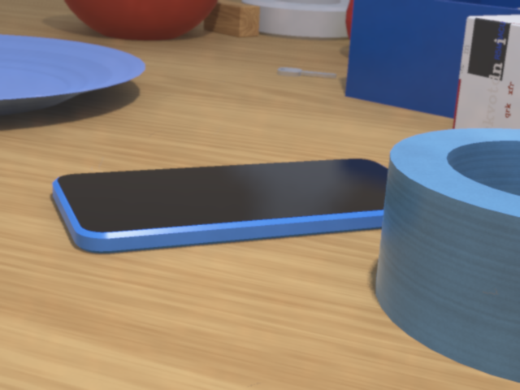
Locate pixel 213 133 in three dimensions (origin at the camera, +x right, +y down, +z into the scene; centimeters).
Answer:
(-2.7, -3.5, 48.3)

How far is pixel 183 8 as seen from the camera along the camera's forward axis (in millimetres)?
782

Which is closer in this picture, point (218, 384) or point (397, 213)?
point (218, 384)

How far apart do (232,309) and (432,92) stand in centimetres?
33.8

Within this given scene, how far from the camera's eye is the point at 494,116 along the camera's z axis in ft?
1.40

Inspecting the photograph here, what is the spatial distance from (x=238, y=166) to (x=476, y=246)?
0.586ft

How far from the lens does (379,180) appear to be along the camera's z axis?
1.261ft

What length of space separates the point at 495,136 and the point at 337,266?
75 mm

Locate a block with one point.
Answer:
[233, 19]

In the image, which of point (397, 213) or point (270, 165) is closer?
point (397, 213)

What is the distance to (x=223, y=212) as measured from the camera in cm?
33.1

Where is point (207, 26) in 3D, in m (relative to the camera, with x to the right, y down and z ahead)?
(-0.057, -0.183, 0.907)

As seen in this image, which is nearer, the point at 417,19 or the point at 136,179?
the point at 136,179

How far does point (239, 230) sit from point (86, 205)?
0.06 metres

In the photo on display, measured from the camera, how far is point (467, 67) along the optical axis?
0.44m

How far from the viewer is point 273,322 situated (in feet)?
0.86

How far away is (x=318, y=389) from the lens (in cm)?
22.5

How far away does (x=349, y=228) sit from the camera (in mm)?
340
